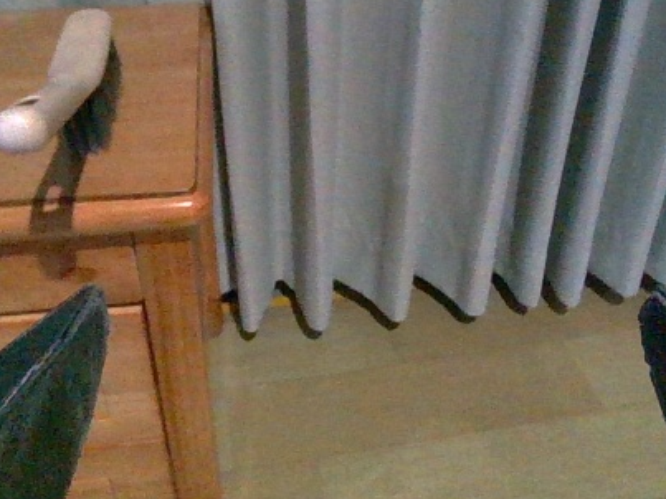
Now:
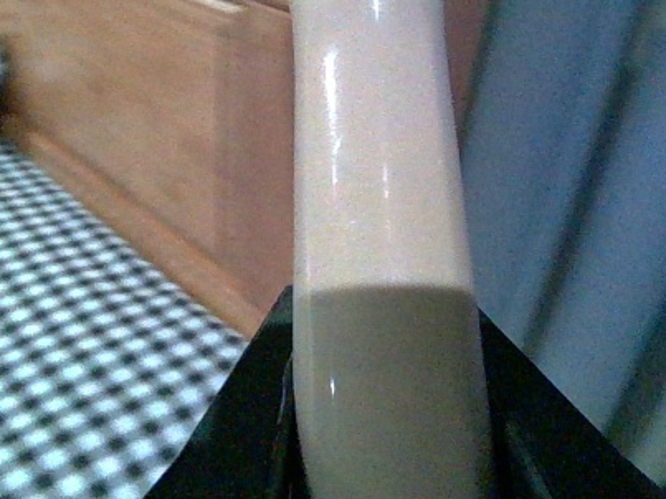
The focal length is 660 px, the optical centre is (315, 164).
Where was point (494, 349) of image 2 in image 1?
on the gripper
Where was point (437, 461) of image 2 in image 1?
moved
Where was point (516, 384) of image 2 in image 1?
on the gripper
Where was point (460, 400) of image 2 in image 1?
on the gripper
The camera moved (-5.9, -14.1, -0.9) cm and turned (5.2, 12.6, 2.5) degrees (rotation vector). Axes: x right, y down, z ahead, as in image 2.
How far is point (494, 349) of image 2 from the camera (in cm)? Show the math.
Match in image 1: it moves with the camera, so can't triangulate
Estimated depth ≈ 8.2 cm
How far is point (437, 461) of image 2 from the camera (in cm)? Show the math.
Match in image 1: it moved, so can't triangulate
Estimated depth ≈ 7.0 cm
